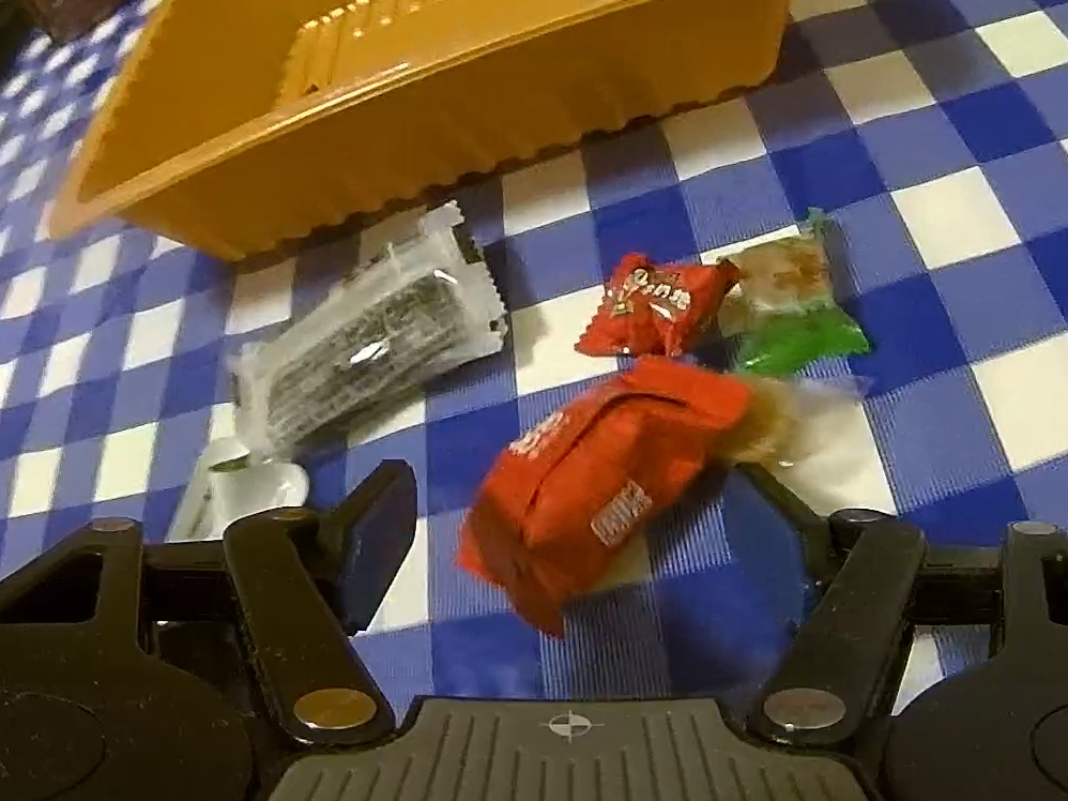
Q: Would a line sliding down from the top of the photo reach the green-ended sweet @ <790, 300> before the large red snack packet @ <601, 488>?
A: yes
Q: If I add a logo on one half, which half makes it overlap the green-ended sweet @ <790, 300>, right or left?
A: right
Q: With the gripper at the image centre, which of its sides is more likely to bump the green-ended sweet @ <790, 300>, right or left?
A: right
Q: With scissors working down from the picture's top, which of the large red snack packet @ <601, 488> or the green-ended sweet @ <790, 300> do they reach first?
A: the green-ended sweet
